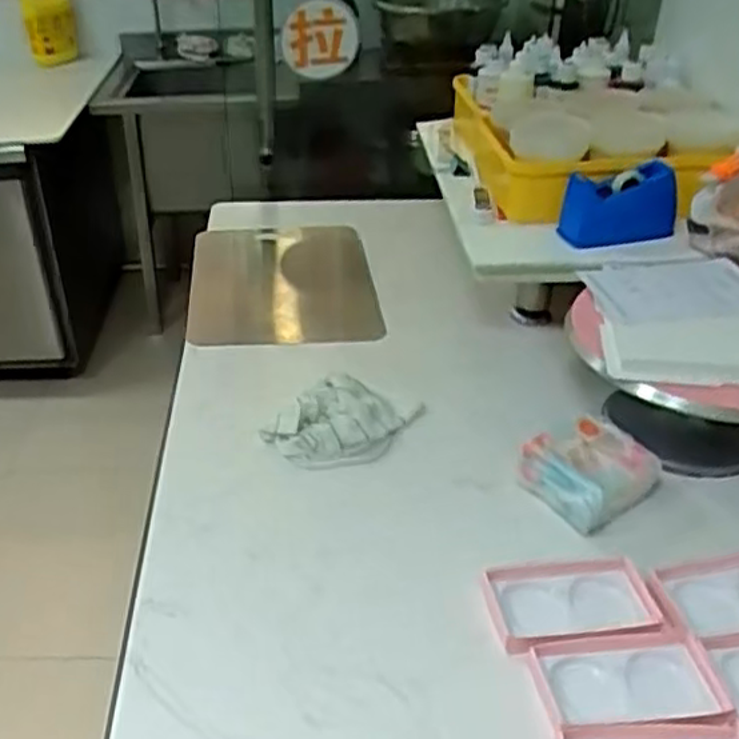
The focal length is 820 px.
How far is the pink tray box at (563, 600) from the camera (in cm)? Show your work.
Opposite edges: (489, 614), (645, 586)
Physical size ~ 14.8 cm
Apparent size = sqrt((645 - 489)**2 + (614 - 586)**2) = 158 px
Depth = focal length * physical size / apparent size = 820 * 14.8 / 158 = 76.8 cm
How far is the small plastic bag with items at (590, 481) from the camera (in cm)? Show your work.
Opposite edges: (540, 433), (632, 508)
Physical size ~ 13.0 cm
Apparent size = sqrt((632 - 540)**2 + (508 - 433)**2) = 119 px
Depth = focal length * physical size / apparent size = 820 * 13.0 / 119 = 89.6 cm
